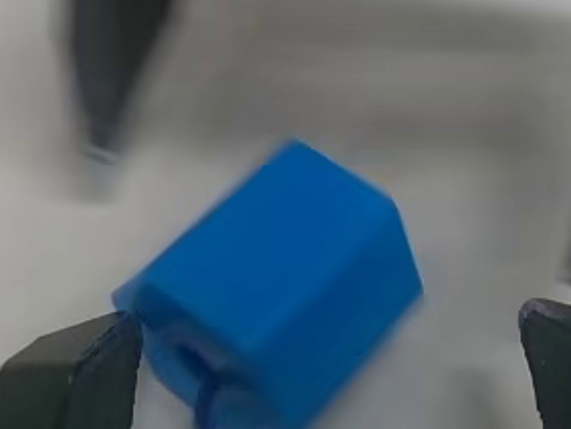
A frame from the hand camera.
Taking the spot at (103, 347) as the reference, the spot at (402, 349) is farther away by 3.2 centimeters.
Measured point to point, the spot at (237, 337) and the spot at (382, 295) are 2.2 centimeters apart.
From the viewpoint of this photo, the spot at (120, 57) is 12.2 centimeters away.
In camera coordinates, the spot at (382, 295) has a depth of 10.6 centimeters.
The distance between the lens and the spot at (331, 425) is 10.7 centimeters.
From where the picture was taken, the spot at (400, 409) is about 10.7 centimeters away.
Measured from the camera, the spot at (237, 337) is 9.4 centimeters away.
